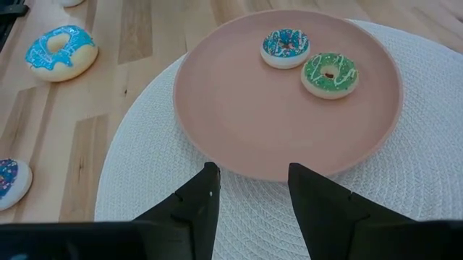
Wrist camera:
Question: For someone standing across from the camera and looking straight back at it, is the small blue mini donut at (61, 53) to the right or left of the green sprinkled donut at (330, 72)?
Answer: Right

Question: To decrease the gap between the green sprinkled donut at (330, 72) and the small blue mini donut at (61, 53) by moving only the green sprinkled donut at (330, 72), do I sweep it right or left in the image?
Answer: Left

